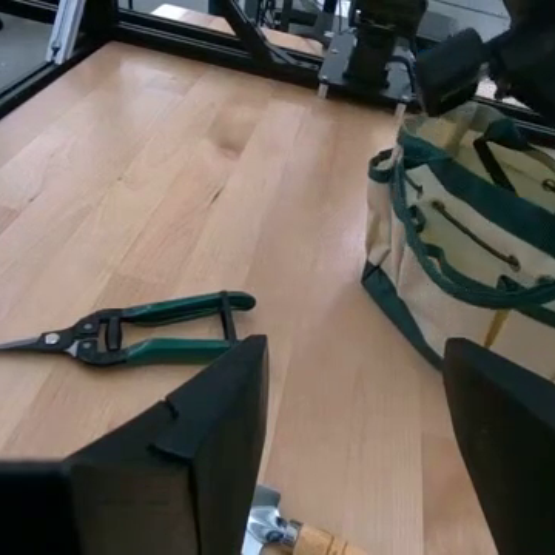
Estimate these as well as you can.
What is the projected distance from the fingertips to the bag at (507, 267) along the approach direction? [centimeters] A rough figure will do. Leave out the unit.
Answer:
17
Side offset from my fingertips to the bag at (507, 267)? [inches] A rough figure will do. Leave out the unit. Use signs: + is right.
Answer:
+4
